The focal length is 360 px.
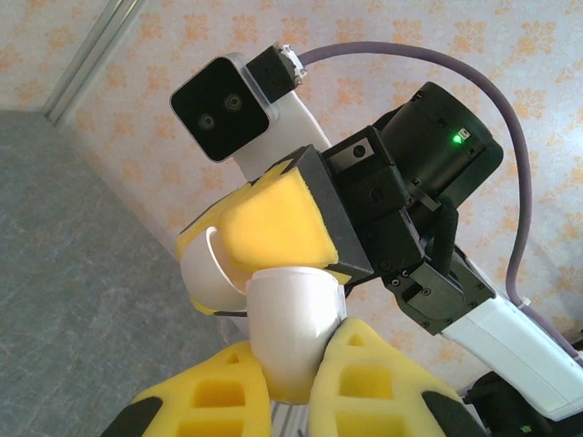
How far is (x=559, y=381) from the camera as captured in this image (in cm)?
30.8

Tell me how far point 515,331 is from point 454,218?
128 mm

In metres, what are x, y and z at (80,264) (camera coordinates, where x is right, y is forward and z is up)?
(-0.321, 0.553, -0.070)

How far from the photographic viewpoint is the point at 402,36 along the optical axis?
582 mm

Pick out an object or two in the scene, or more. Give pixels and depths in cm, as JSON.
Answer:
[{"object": "lid", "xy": [211, 274], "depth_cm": 10.2}, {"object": "white charging case", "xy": [291, 313], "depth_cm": 8.0}]

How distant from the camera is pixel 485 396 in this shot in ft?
1.275

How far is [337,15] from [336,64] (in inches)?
2.99

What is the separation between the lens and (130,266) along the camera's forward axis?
62.6 centimetres

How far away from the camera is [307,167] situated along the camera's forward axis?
0.129 meters

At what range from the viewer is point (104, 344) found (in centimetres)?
49.6

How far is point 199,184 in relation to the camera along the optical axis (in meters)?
0.736

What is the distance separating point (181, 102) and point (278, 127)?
0.050 metres

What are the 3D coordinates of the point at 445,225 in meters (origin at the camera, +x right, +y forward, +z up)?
(0.106, 0.237, -0.004)

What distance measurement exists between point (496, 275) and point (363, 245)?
0.601 m

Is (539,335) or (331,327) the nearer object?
(331,327)

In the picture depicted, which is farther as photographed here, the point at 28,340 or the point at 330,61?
the point at 330,61

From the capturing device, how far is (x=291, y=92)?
18.3cm

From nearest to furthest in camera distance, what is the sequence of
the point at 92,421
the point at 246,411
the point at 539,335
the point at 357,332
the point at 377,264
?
the point at 246,411, the point at 357,332, the point at 377,264, the point at 539,335, the point at 92,421
